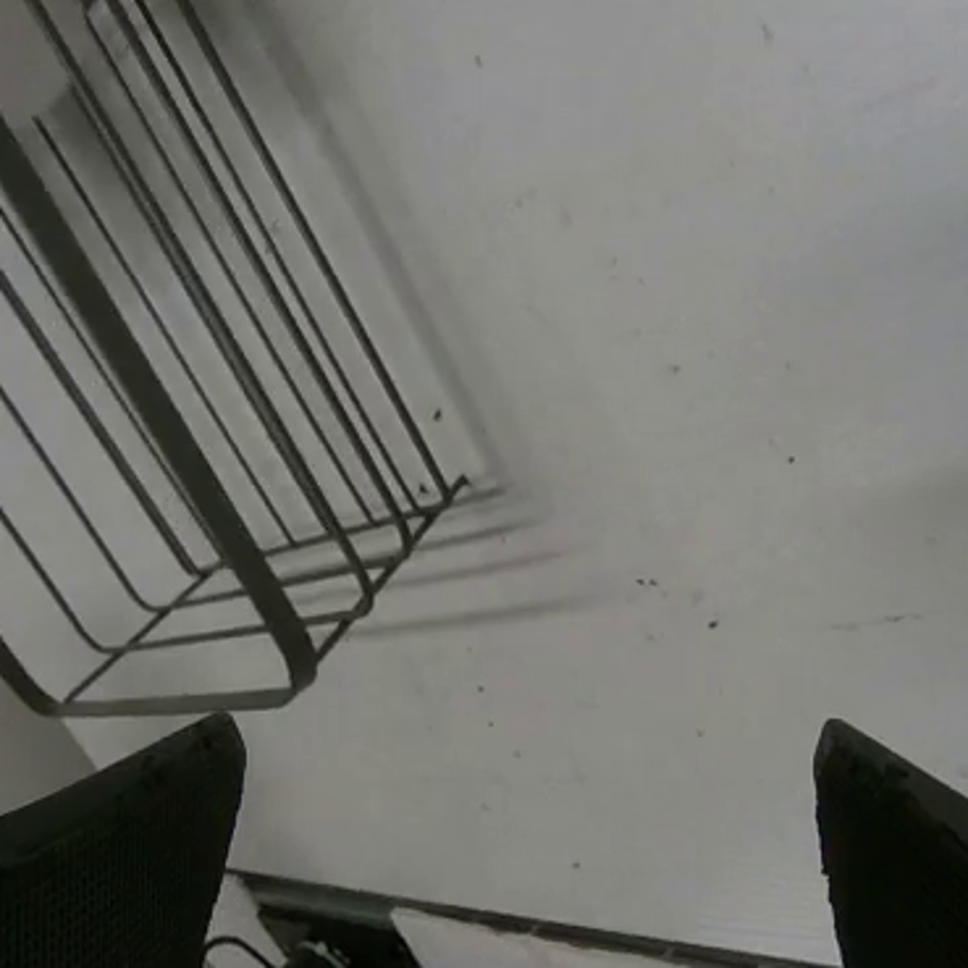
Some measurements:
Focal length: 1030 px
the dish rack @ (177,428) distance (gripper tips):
6.3 inches
